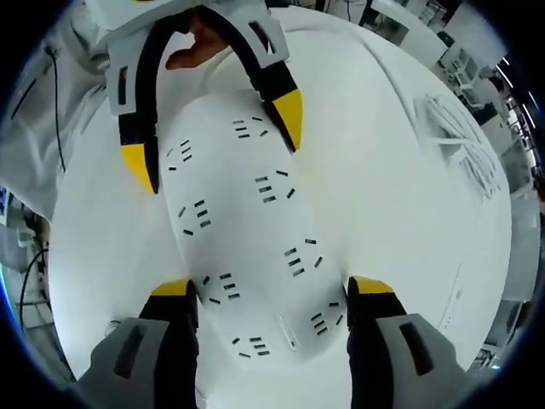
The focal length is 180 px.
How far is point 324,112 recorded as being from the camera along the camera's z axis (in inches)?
5.97

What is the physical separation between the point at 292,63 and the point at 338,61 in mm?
69

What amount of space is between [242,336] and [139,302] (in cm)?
10.3

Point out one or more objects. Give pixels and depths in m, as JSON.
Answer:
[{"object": "power strip", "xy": [243, 230], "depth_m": 0.101}]

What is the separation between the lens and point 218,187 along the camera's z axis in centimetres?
10.5

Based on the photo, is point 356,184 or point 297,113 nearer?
point 297,113

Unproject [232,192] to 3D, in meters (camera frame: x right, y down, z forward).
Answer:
(-0.024, -0.006, 0.105)

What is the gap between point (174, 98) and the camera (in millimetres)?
149

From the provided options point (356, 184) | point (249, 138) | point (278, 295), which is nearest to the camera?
point (278, 295)

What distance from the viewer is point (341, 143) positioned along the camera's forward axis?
0.15m

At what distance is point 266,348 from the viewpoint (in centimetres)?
8.5

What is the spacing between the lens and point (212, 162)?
4.27 inches

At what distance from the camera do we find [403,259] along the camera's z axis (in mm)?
128

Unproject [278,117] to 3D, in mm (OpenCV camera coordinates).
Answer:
(5, -59, 115)

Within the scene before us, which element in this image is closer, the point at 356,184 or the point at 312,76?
the point at 356,184

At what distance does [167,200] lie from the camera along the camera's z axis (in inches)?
4.31

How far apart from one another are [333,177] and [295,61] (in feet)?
0.51

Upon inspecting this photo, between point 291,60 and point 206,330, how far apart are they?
0.29 m
